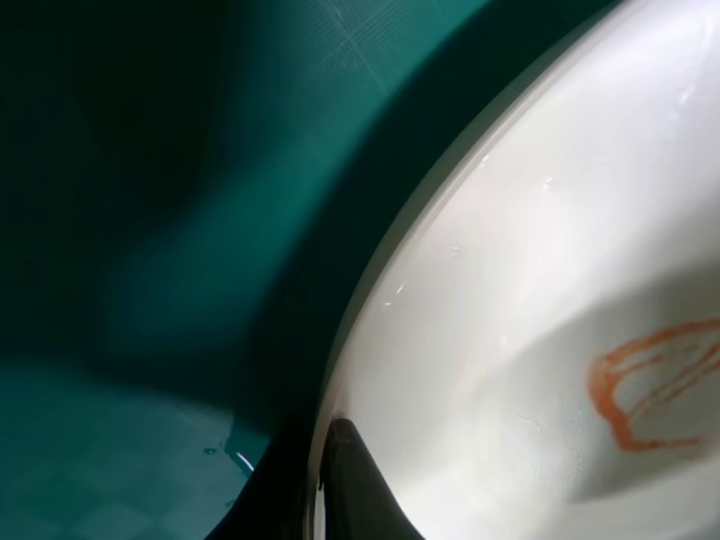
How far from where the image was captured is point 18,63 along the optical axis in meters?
0.058

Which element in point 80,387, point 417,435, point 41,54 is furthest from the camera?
point 417,435

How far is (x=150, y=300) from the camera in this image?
76mm

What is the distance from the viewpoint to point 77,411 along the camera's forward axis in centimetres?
8.2

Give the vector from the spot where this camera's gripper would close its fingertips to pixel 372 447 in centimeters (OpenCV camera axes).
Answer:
(1.2, 0.3, 0.6)

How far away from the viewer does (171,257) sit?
74 mm

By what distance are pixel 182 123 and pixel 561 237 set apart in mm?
72

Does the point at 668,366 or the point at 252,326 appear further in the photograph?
the point at 668,366

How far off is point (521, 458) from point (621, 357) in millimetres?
33

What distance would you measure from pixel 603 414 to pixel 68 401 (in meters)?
0.120

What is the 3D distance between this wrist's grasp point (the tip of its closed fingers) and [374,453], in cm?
1.5

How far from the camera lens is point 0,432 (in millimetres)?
79

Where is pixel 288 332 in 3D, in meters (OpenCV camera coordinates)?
(-0.013, 0.011, 0.086)

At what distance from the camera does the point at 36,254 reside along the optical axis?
6.8 cm

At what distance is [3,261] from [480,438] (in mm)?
100

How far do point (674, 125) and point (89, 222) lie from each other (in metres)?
0.103

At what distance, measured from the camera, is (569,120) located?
87 mm

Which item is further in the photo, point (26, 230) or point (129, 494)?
point (129, 494)

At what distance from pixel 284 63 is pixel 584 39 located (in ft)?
0.161

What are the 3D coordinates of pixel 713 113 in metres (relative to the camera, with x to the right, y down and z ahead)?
(0.065, -0.029, 0.095)

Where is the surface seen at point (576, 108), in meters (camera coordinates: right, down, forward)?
(0.037, -0.027, 0.086)

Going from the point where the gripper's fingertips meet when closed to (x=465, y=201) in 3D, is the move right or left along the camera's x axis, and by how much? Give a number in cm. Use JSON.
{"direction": "right", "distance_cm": 2.8}

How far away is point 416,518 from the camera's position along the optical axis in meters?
0.112

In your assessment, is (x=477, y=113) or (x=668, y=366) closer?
(x=477, y=113)

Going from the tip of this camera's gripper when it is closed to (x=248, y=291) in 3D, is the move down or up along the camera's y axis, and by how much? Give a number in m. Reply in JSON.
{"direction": "up", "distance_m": 0.030}

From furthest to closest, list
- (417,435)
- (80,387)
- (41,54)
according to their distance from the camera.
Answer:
(417,435), (80,387), (41,54)

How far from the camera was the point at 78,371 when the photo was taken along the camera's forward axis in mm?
78
